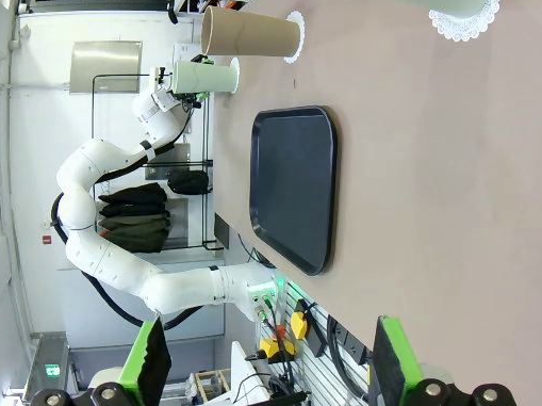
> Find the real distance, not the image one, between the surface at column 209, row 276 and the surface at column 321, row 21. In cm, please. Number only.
74.8
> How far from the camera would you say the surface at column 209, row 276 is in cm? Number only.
106.2
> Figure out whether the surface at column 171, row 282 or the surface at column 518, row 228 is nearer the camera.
surface at column 518, row 228
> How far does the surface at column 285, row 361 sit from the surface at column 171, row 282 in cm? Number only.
38.3
